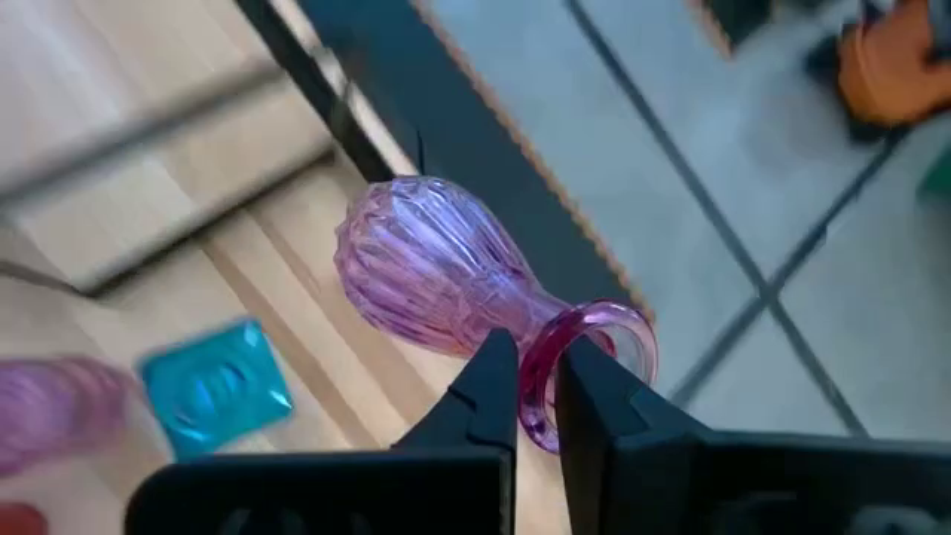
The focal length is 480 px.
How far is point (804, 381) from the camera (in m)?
1.83
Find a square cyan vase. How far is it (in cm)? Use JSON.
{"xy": [216, 388], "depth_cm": 26.7}
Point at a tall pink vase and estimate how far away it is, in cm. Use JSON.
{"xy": [440, 283], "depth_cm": 14.1}
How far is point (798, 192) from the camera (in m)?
2.01
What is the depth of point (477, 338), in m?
0.13
